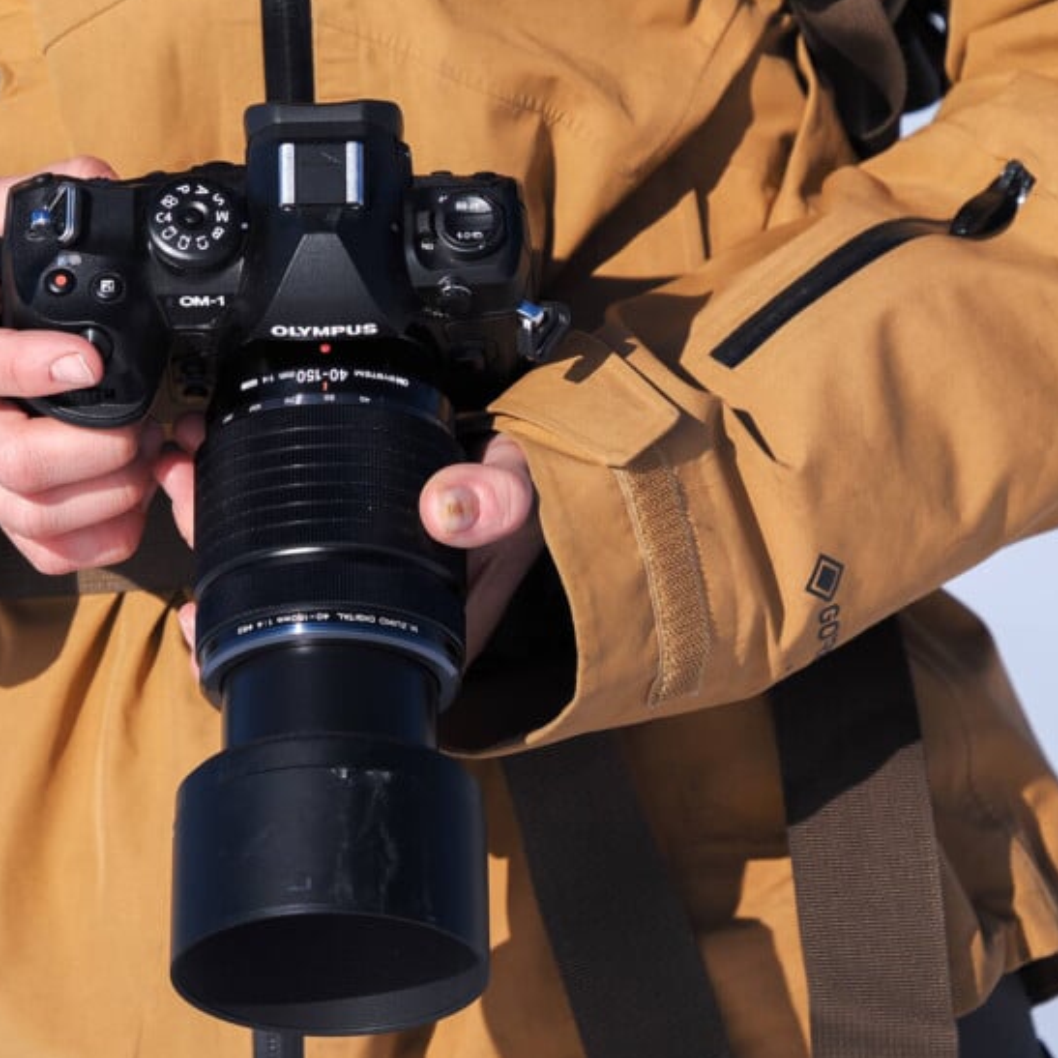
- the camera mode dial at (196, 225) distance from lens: 31.1 inches
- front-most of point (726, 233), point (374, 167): point (374, 167)
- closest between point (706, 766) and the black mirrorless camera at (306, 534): the black mirrorless camera at (306, 534)
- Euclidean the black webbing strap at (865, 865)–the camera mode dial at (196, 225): 10.0 inches
